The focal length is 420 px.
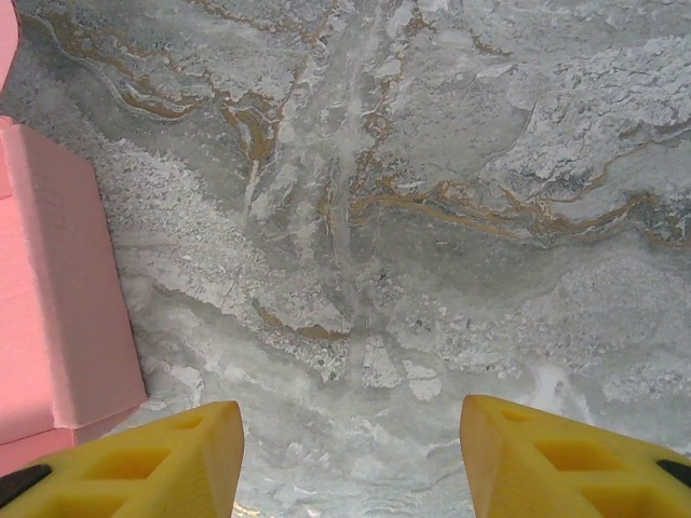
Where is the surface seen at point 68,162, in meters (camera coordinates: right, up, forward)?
(-0.106, 0.037, 0.159)

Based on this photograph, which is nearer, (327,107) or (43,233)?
(43,233)

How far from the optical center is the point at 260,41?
0.583 ft

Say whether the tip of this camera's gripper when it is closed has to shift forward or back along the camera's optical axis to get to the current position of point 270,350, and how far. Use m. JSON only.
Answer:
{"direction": "forward", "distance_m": 0.071}

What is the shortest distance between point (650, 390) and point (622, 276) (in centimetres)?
4.2

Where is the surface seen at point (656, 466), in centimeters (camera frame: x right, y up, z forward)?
(4.5, -3.0, 6.1)

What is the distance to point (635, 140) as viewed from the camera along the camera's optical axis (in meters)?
0.163

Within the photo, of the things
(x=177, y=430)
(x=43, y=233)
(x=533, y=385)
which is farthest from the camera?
(x=533, y=385)

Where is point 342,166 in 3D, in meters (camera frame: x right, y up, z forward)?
(-0.002, 0.037, 0.170)

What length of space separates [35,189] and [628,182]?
21.2 centimetres

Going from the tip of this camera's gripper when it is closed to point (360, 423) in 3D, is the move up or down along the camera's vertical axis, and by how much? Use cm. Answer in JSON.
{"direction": "down", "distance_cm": 2.7}

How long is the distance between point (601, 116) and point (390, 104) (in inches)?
3.29

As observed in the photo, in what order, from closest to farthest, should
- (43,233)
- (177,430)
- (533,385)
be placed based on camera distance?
1. (177,430)
2. (43,233)
3. (533,385)

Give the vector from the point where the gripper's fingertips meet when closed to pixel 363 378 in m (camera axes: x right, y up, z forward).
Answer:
(0.005, -0.010, 0.068)

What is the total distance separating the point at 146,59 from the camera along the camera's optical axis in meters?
0.181

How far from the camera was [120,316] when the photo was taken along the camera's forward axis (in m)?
0.162

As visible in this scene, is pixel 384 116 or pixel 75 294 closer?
pixel 75 294

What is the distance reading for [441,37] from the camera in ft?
0.566

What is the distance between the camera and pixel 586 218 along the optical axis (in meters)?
0.161

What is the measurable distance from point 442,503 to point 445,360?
5.2 cm

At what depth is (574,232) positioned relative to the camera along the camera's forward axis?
0.161m

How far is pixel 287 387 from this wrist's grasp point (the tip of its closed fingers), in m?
0.075

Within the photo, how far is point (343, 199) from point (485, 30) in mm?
91

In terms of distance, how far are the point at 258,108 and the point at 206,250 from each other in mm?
63

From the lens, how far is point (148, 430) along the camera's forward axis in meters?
0.076

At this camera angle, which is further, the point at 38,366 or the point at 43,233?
the point at 38,366

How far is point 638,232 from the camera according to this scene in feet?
0.523
